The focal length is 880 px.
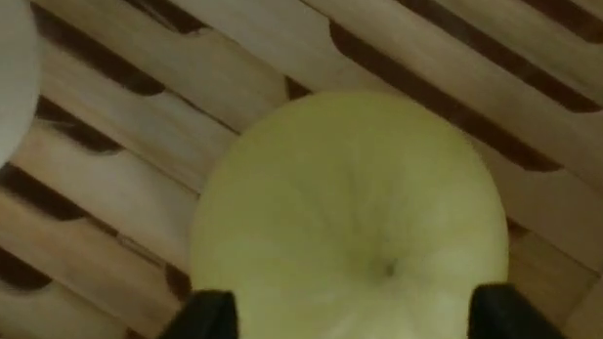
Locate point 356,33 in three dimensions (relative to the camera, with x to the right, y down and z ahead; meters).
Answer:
(0.011, -0.028, 0.184)

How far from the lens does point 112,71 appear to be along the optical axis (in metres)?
0.184

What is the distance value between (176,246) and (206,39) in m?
0.044

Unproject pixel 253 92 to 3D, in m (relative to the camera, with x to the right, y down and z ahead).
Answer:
(-0.010, -0.016, 0.184)

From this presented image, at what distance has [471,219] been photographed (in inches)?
5.87

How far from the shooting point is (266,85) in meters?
0.184

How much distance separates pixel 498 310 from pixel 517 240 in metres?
0.078

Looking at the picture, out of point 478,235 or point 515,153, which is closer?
point 478,235

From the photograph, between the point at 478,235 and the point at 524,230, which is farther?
the point at 524,230

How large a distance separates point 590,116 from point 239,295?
3.24 inches

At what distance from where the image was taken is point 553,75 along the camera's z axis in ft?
0.595

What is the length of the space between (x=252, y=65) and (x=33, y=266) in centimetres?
6.2

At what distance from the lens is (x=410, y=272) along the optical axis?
144 mm

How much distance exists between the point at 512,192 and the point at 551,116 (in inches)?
0.69

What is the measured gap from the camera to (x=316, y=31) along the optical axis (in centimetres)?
18.4

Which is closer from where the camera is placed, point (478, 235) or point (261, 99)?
point (478, 235)

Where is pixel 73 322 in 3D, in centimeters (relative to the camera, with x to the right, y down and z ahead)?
(-4.7, 3.2, 18.6)

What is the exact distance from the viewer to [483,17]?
183mm

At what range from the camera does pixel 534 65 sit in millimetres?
182

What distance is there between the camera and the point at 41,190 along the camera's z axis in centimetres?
18.5
